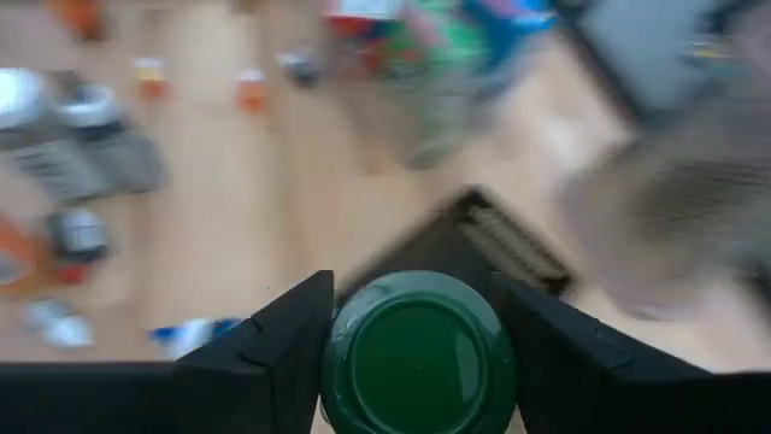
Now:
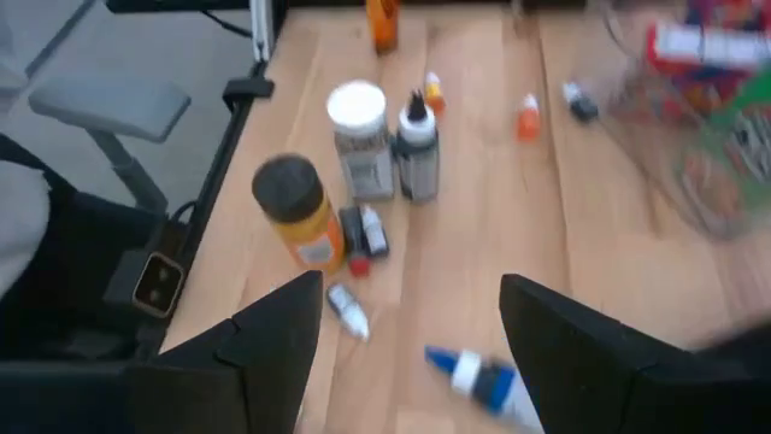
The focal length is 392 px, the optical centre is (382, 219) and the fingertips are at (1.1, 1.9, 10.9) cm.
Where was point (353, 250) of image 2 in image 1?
[58, 257]
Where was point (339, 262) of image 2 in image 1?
[40, 276]
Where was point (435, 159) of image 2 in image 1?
[138, 144]
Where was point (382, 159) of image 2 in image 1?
[68, 153]
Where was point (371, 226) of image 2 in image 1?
[69, 227]
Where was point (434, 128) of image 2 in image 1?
[112, 109]
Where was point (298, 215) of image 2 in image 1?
out of view
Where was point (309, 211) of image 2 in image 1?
out of view
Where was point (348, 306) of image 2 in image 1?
[58, 320]
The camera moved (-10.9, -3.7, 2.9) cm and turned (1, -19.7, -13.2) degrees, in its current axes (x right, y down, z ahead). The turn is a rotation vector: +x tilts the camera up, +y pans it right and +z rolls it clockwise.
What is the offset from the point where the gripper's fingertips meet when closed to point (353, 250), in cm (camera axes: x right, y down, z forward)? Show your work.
Same point in image 1: (58, 257)
Lens distortion: small
Without the rotation = (58, 257) rotated by (-1, 19.7, 13.2) degrees = (239, 209)
Disparity in x = 239 - 353 = -114 px
Pixels from centre = 239 - 382 = -143 px
Depth = (focal length × move right - pixels from centre × move ahead) / disparity = (392 × (-10.9) - (-143) × 2.9) / (-114) = (-4272.8 - (-414.7)) / (-114) = -3858.1 / (-114) = 33.8 cm
Right of the camera = (x - centre x) × depth / focal length = (353 - 382) × 33.8 / 392 = -2.5 cm
Down from the camera = (y - centre y) × depth / focal length = (250 - 219) × 33.8 / 392 = 2.7 cm
From the fingertips = (right, down, depth) - fingertips = (-2.5, 2.7, 33.8) - (1.1, 1.9, 10.9) = (-3.6, 0.8, 22.9) cm
Between the fingers? no
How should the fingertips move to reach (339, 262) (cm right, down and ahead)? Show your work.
Same point in image 1: (40, 276)
Lens distortion: small
Without the rotation = (40, 276) rotated by (-1, 19.7, 13.2) degrees = (224, 221)
Disparity in x = 224 - 339 = -115 px
Pixels from centre = 224 - 382 = -158 px
Depth = (focal length × move right - pixels from centre × move ahead) / disparity = (392 × (-10.9) - (-158) × 2.9) / (-115) = (-4272.8 - (-458.2)) / (-115) = -3814.6 / (-115) = 33.2 cm
Right of the camera = (x - centre x) × depth / focal length = (339 - 382) × 33.2 / 392 = -3.6 cm
Down from the camera = (y - centre y) × depth / focal length = (262 - 219) × 33.2 / 392 = 3.6 cm
From the fingertips = (right, down, depth) - fingertips = (-3.6, 3.6, 33.2) - (1.1, 1.9, 10.9) = (-4.7, 1.7, 22.3) cm
Between the fingers? no
